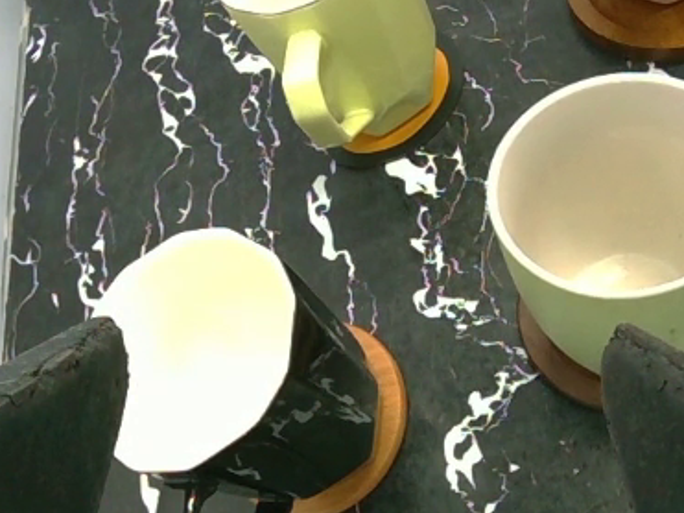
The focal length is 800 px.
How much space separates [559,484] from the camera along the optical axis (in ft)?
1.02

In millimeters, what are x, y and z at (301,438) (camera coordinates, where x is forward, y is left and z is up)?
(275, 14, -62)

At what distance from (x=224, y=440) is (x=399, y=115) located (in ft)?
0.70

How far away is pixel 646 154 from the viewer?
0.27 meters

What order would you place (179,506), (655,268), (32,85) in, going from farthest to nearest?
(32,85)
(655,268)
(179,506)

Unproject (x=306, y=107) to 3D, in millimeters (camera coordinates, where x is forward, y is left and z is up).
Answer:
(322, 14, 60)

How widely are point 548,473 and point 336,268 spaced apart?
14.3 centimetres

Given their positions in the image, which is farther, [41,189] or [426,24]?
[41,189]

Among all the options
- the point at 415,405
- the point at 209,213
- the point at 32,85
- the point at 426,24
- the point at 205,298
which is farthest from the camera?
the point at 32,85

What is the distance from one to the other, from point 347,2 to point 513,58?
0.399 ft

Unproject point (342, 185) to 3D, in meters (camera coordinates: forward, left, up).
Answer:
(0.420, 0.000, 0.037)

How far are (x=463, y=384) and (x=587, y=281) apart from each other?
71 millimetres

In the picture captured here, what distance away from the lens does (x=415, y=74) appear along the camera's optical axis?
0.38m

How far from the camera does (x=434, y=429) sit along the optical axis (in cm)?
34.2

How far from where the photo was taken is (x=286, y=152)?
0.45 meters

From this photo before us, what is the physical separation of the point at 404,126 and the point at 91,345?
0.991 feet

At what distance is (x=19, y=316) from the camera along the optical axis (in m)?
0.47

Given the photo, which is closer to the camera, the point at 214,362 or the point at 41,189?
the point at 214,362

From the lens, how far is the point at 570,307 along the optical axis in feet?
0.78

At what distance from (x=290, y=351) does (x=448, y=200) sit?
16.7cm

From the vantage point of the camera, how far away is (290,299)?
0.25 metres

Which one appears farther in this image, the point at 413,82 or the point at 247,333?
the point at 413,82

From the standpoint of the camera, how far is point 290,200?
16.91 inches
